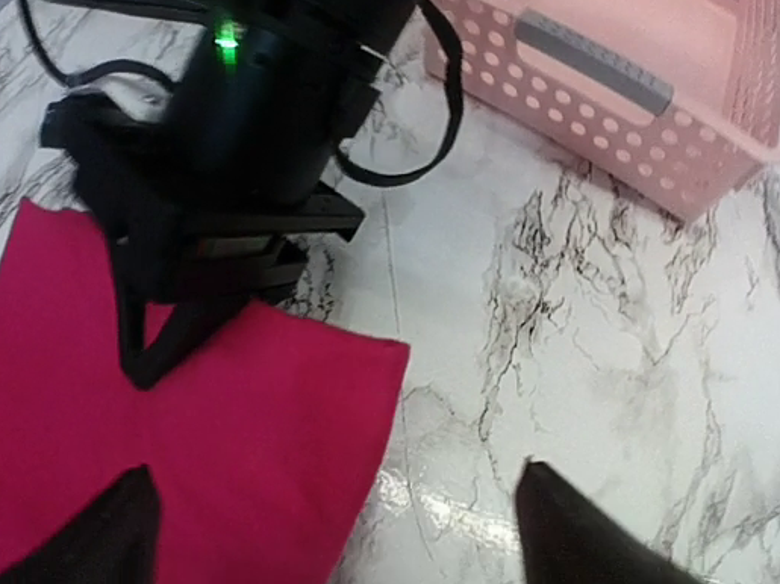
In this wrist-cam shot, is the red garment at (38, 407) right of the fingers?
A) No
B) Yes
A)
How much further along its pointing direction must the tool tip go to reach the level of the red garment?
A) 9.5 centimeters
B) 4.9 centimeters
A)
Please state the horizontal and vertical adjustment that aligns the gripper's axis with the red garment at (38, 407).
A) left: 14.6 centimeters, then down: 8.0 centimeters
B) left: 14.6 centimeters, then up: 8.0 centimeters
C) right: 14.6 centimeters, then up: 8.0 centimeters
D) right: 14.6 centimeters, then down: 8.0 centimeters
A)
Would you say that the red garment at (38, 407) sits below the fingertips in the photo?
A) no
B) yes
A)
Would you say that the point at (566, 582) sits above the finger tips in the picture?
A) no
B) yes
A)
